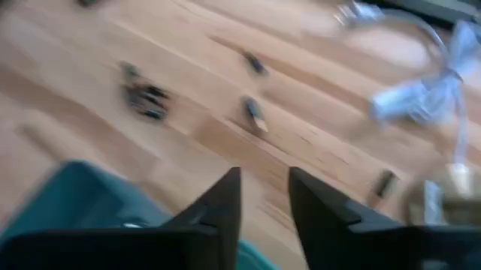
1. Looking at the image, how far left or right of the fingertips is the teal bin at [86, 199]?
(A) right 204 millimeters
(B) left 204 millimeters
B
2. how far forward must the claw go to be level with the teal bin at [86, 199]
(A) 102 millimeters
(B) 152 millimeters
B
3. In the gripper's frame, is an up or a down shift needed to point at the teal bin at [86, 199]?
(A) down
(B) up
A
